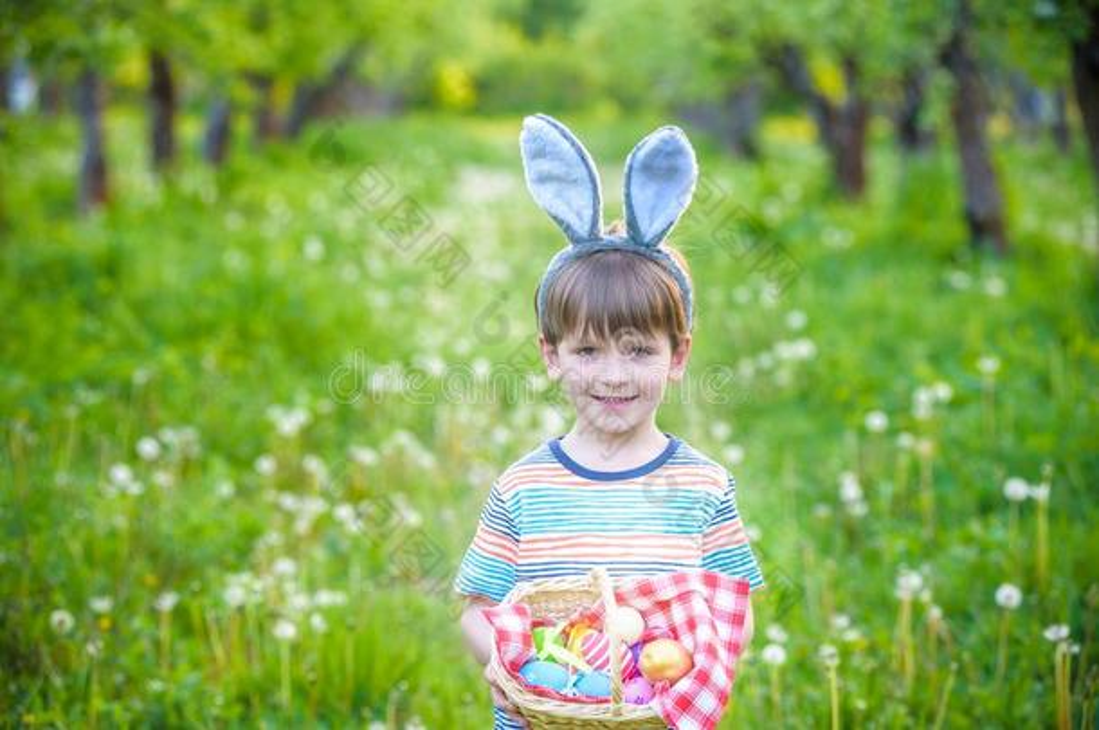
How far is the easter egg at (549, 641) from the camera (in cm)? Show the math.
Edges: (547, 626), (547, 660)
Real span ≈ 6.7 cm
Span in pixels = 660 - 626 = 34 px
Focal length ≈ 1060 px
Depth = focal length · real span / span in pixels = 1060 · 6.7 / 34 = 208.9 cm
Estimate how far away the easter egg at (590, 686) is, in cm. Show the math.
Edges: (572, 685), (611, 685)
Real span ≈ 7.5 cm
Span in pixels = 611 - 572 = 39 px
Depth = focal length · real span / span in pixels = 1060 · 7.5 / 39 = 203.8 cm
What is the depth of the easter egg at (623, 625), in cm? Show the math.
Edges: (626, 605), (626, 645)
Real span ≈ 7.7 cm
Span in pixels = 645 - 605 = 40 px
Depth = focal length · real span / span in pixels = 1060 · 7.7 / 40 = 204.1 cm
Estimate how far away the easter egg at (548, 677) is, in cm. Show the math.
Edges: (520, 668), (569, 680)
Real span ≈ 9.7 cm
Span in pixels = √((569 - 520)² + (680 - 668)²) = 50 px
Depth = focal length · real span / span in pixels = 1060 · 9.7 / 50 = 205.6 cm
